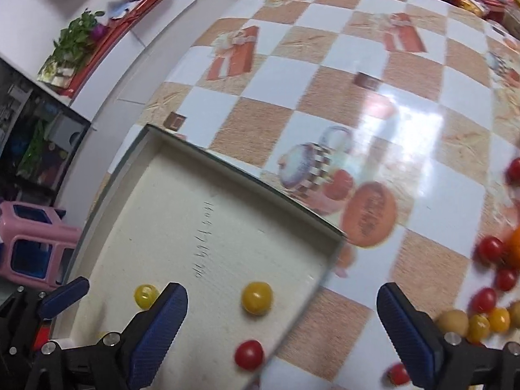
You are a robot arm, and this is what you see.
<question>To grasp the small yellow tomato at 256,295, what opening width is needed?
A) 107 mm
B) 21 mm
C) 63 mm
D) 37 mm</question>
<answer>B) 21 mm</answer>
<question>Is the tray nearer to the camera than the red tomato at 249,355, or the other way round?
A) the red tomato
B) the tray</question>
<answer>A) the red tomato</answer>
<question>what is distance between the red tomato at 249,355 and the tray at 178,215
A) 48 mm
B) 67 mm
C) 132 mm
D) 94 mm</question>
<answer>C) 132 mm</answer>
